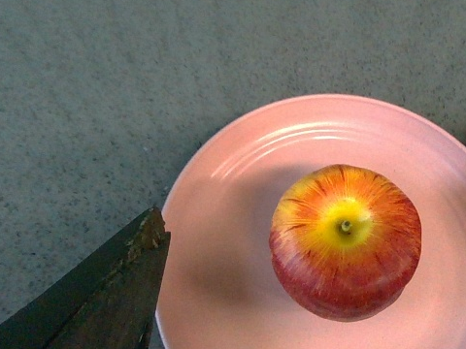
Pulling the apple to centre it in the picture: is the trailing edge its left or right side?
[A] left
[B] right
Answer: B
Which side edge, right or left, would the apple leave the frame through if it took the shortest horizontal path out?
[A] right
[B] left
Answer: A
